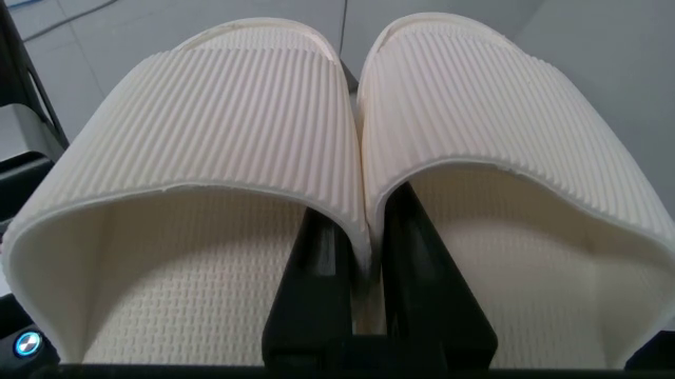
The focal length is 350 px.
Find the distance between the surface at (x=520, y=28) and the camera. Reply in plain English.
The surface at (x=520, y=28) has a depth from the camera of 0.373 m.

